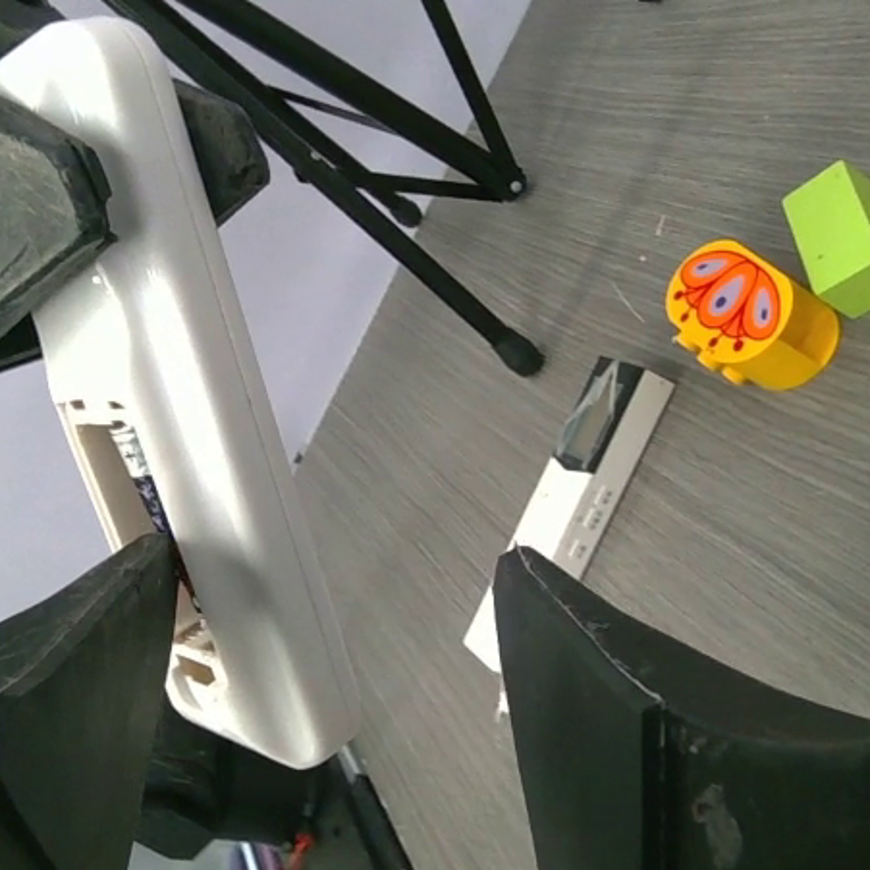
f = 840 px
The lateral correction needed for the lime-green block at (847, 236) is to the right.
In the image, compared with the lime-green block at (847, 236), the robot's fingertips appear lower.
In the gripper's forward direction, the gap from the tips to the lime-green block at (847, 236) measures 16.7 cm.
